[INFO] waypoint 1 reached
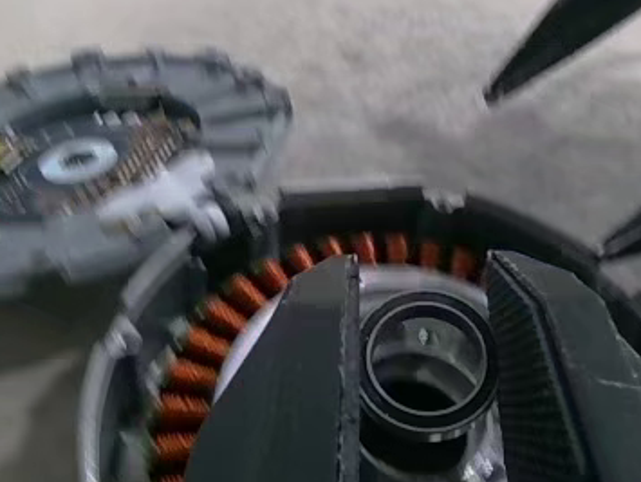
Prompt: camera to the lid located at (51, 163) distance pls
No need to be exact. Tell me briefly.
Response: Around 149 millimeters.

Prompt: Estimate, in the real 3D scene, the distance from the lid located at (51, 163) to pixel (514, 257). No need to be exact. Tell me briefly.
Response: approx 98 millimeters

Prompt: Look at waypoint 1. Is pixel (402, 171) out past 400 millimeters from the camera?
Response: No.

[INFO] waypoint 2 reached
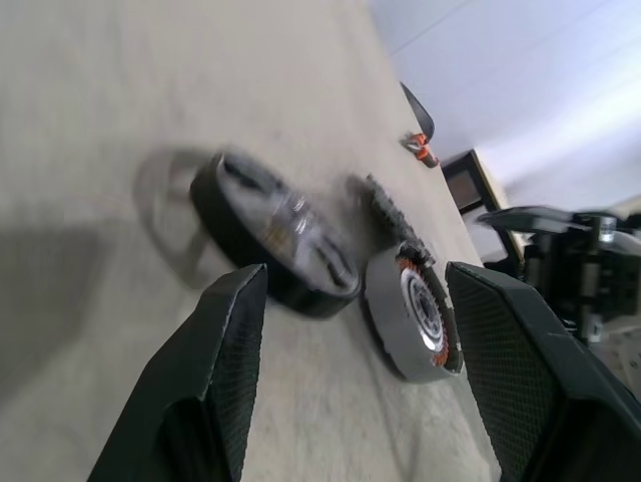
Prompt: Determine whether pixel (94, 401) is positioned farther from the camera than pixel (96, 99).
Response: No.

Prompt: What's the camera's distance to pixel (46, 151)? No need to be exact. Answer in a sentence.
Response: That's 119 millimeters.

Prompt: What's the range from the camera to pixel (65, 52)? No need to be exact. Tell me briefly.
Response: Estimated at 140 millimeters.

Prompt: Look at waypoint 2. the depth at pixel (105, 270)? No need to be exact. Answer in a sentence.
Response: I'd say 118 millimeters.

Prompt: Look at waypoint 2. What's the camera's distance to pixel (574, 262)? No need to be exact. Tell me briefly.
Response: Estimated at 247 millimeters.

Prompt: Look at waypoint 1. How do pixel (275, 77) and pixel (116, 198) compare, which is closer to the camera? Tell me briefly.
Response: Pixel (116, 198), by the look of it.

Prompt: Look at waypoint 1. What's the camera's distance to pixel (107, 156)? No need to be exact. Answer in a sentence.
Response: Its depth is about 151 millimeters.

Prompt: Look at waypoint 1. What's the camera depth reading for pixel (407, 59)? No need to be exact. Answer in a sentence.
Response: I'd say 219 millimeters.

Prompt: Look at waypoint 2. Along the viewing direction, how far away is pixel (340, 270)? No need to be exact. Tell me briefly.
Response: Roughly 181 millimeters from the viewpoint.

